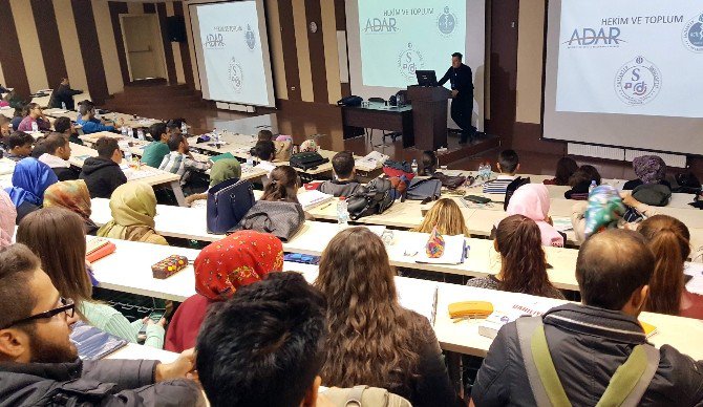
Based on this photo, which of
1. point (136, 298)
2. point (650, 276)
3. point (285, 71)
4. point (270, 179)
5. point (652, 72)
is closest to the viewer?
point (650, 276)

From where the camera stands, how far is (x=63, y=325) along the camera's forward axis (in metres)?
1.48

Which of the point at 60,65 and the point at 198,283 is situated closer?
the point at 198,283

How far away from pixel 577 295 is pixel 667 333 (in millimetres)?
928

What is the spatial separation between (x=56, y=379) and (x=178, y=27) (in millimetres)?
15039

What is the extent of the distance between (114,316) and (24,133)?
4788 mm

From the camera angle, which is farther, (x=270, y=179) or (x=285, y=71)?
(x=285, y=71)

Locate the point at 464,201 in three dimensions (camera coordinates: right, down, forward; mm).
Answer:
(1024, -14, 5020)

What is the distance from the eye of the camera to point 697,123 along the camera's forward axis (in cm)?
688

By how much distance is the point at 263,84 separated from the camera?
43.8ft

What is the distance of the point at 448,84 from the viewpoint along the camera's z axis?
9.30 meters

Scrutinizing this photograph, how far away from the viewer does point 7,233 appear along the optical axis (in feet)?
11.2

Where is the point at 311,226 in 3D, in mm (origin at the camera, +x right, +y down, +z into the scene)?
(-277, 155, 3791)

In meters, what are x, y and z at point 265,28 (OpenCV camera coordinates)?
(-1.99, -4.06, 12.84)

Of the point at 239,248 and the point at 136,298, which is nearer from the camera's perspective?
the point at 239,248

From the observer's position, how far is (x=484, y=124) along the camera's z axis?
30.2ft

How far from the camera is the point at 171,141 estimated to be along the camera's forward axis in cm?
648

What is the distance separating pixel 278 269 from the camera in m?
2.21

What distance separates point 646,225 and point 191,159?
4.87 meters

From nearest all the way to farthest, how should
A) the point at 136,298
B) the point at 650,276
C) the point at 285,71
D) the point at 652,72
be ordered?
the point at 650,276 < the point at 136,298 < the point at 652,72 < the point at 285,71

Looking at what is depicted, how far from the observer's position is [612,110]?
7.66 m

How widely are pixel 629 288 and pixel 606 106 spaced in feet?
23.0

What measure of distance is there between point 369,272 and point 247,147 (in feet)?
19.8
